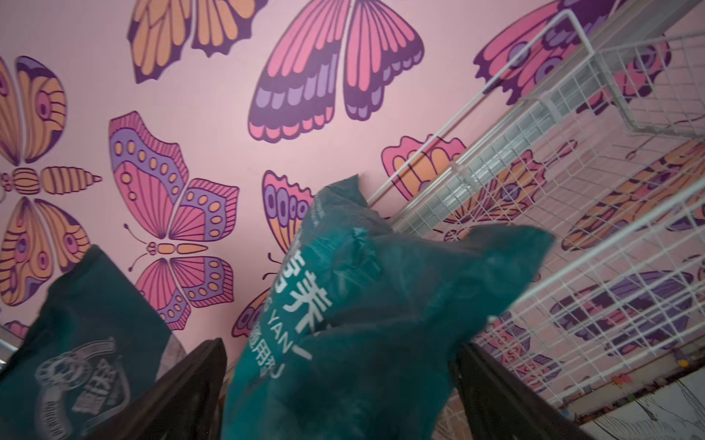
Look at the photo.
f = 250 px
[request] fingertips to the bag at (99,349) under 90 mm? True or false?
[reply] False
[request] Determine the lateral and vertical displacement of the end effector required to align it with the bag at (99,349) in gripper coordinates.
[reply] Left 166 mm, then down 65 mm
